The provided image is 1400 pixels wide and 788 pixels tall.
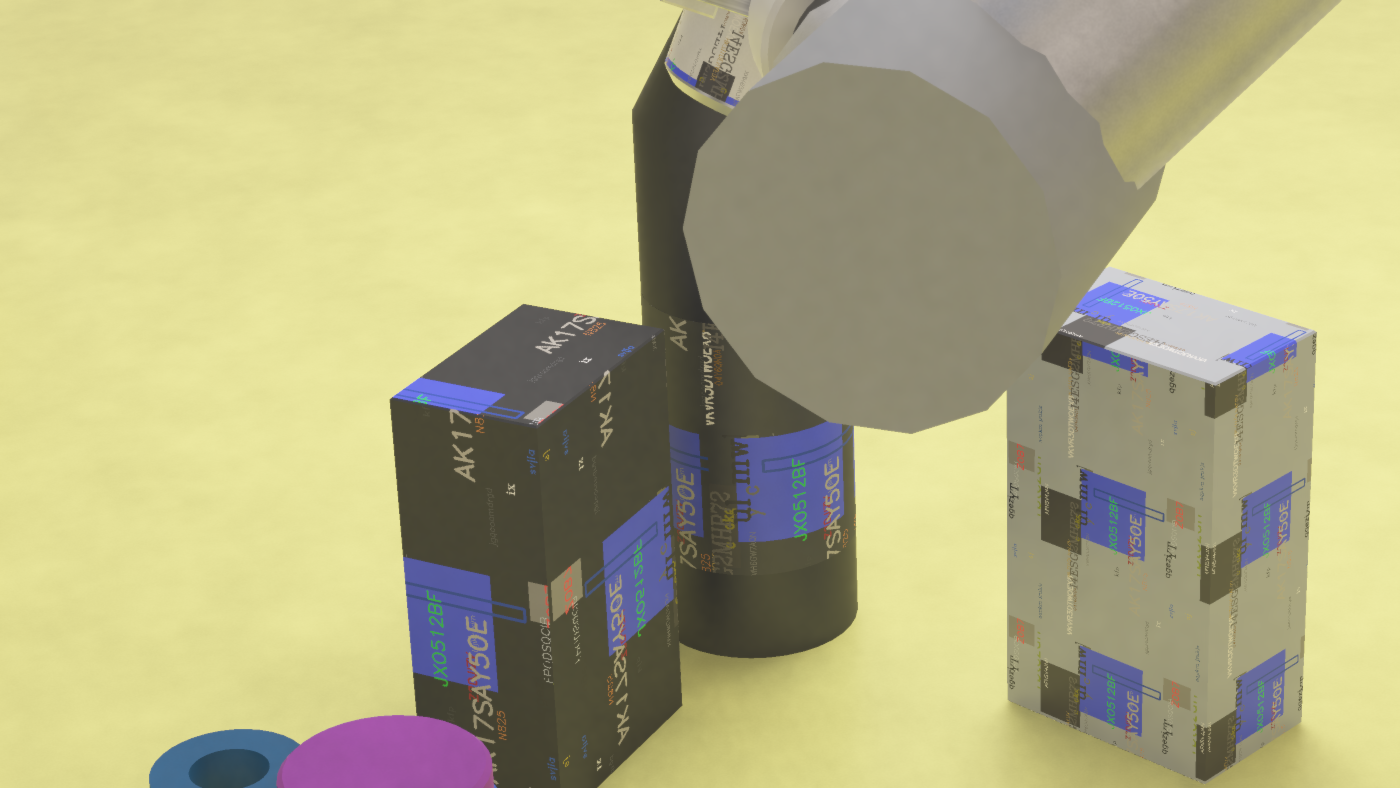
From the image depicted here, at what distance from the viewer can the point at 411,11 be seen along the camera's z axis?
227.0cm

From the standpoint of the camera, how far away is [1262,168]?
1.951 metres

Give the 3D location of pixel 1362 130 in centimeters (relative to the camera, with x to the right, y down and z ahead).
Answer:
(38.8, -15.4, 199.9)

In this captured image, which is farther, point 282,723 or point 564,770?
point 282,723

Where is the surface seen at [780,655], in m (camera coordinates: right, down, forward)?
(0.034, 0.111, 1.457)

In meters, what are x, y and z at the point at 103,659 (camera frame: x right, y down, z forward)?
(-0.258, 0.115, 1.478)

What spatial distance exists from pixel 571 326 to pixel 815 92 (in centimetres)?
48.0

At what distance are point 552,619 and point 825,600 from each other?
0.611 feet

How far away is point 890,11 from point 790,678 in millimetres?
571

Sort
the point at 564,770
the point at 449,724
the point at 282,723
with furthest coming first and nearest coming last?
1. the point at 282,723
2. the point at 564,770
3. the point at 449,724

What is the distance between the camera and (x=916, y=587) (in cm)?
150.8

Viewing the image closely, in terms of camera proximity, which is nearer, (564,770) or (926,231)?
(926,231)

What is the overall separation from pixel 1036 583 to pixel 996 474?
231 millimetres

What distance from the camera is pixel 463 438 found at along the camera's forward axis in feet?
4.231

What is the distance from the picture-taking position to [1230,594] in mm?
1323

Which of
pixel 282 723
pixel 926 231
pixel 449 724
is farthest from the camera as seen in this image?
pixel 282 723

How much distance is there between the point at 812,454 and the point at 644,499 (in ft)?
0.318

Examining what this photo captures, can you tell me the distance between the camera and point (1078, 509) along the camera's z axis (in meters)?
1.348

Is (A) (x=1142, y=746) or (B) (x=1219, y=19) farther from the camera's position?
(A) (x=1142, y=746)

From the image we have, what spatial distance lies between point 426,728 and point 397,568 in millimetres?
353

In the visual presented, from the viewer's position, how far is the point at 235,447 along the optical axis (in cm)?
166.7

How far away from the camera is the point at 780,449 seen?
1.416 meters

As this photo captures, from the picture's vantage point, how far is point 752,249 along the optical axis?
0.909 meters
